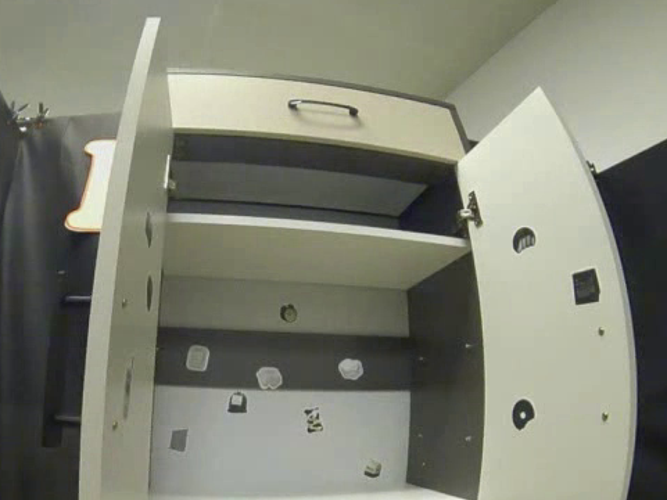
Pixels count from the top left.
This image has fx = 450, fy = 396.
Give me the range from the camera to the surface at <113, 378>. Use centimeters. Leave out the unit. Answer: 24.2
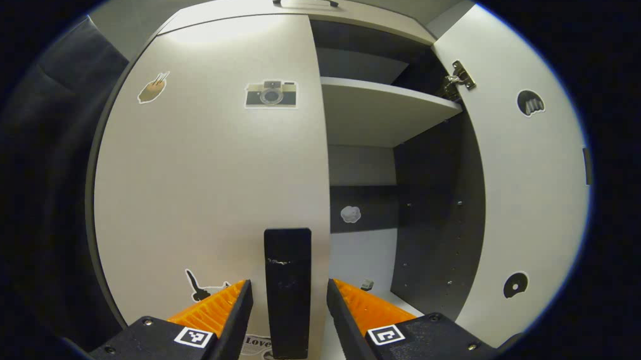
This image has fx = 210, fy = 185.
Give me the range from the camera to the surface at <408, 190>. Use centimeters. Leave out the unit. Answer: 43.9
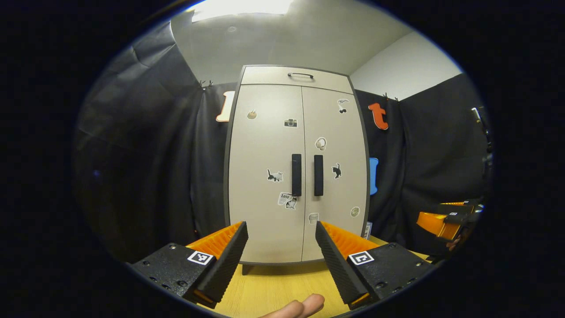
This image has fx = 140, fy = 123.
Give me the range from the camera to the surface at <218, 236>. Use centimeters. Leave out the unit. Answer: 10.0
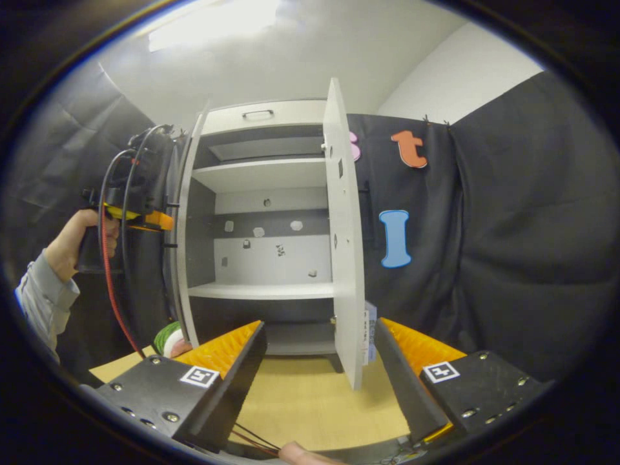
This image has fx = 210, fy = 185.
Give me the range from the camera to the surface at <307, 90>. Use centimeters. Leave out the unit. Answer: 172.9
